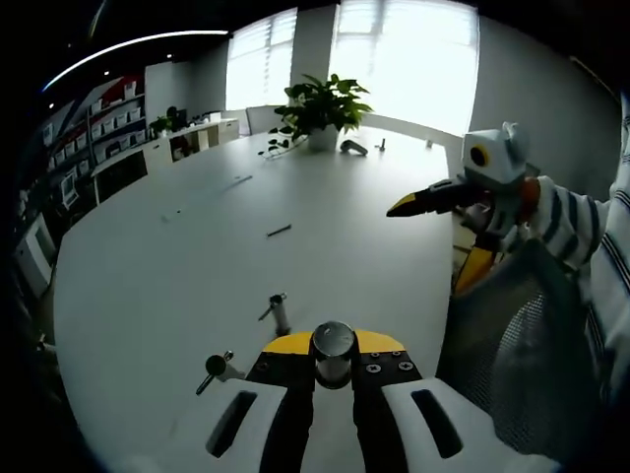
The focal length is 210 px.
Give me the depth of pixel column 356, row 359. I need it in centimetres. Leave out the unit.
8.2

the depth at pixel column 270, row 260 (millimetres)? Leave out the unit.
316

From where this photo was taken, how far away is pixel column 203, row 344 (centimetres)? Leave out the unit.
19.4

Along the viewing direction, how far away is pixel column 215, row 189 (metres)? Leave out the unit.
0.513

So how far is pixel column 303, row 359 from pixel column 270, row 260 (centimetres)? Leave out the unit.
24.9

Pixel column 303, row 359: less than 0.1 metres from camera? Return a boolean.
true

